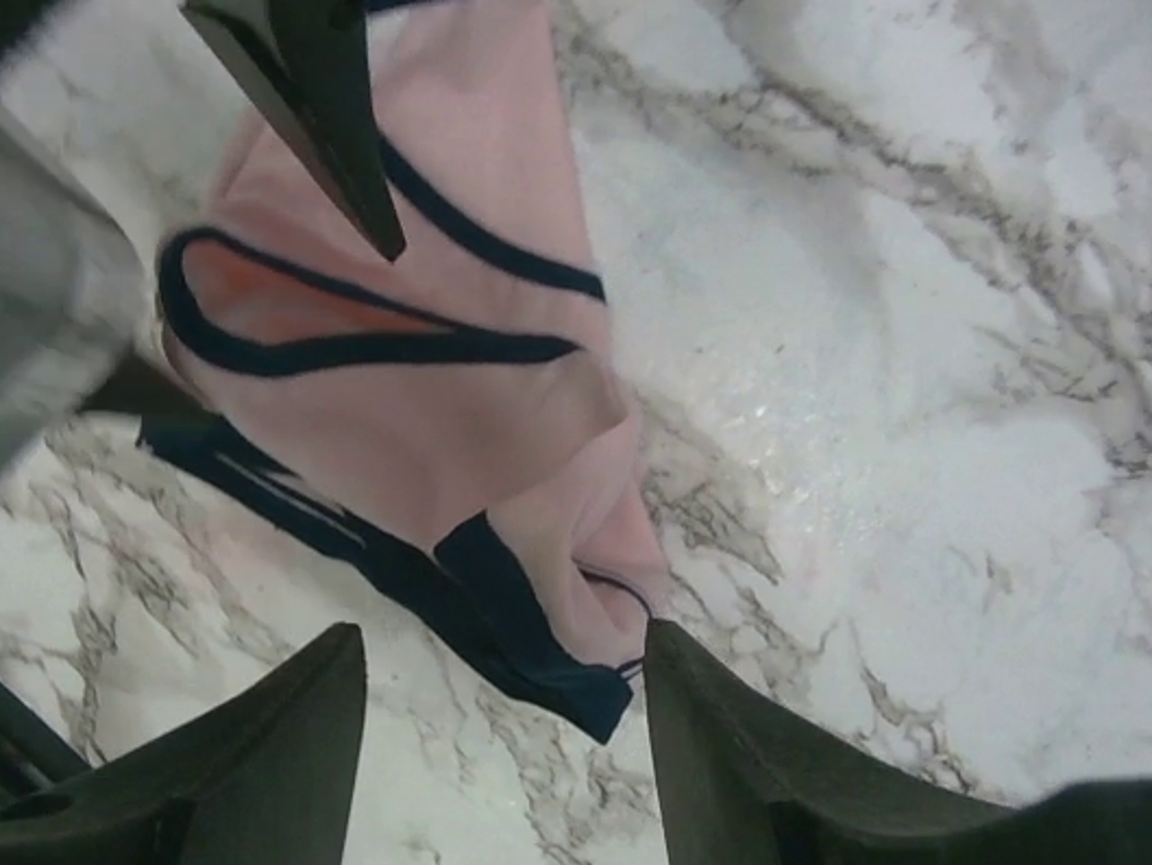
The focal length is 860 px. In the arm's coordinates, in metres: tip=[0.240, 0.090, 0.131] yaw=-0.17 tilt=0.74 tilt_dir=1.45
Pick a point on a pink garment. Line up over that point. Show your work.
Pink garment: pixel (430, 415)
Spot straight below the gripper: (517, 596)
Gap right in the picture ≈ -0.026 m
Gap up in the picture ≈ 0.039 m
Picture right, in the arm's axes = (cos(yaw), sin(yaw)) = (cos(-0.17), sin(-0.17)) = (0.986, -0.169)
Picture up, in the arm's axes = (-sin(yaw), cos(yaw)) = (0.169, 0.986)
Move = gap right × picture right + gap up × picture up = -0.026 × (0.986, -0.169) + 0.039 × (0.169, 0.986) = (-0.019, 0.043) m
Target = tip + move = (0.240, 0.090) + (-0.019, 0.043) = (0.221, 0.133) m
Distance to move = √((-0.019)² + 0.043²) = 0.047 m
Already lined up (within 0.02 m)? 0.047 ≥ 0.02, so no
